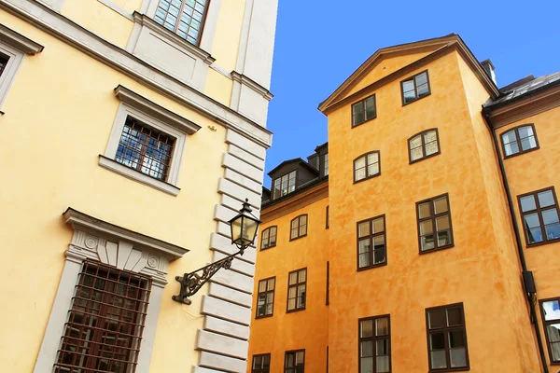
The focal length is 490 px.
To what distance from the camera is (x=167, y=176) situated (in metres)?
9.16

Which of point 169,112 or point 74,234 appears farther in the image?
point 169,112

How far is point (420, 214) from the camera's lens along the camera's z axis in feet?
53.2

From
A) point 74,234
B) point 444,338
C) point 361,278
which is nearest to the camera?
point 74,234

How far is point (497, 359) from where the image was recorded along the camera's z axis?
12750 mm

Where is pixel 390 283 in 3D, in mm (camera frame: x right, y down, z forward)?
(3595, 3171, 15961)

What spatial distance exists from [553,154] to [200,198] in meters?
11.6

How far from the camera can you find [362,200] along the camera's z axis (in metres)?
18.2

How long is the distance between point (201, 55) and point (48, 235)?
523cm

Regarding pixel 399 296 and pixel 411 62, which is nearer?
pixel 399 296

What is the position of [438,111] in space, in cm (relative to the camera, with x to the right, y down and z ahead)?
(562, -267, 1744)

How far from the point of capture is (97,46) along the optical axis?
359 inches

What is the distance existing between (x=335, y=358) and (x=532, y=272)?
262 inches

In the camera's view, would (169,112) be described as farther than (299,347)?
No

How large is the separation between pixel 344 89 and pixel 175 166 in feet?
46.0

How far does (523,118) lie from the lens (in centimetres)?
1661

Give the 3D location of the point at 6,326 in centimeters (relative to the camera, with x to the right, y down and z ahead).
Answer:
(-362, 186, 649)

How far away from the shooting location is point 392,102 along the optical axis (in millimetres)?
19297

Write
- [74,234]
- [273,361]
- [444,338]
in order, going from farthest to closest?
[273,361] → [444,338] → [74,234]

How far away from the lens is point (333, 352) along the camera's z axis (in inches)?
647

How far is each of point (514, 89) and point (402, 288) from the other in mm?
9162

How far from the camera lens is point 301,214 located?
2312cm

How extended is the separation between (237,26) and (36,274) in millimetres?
7661
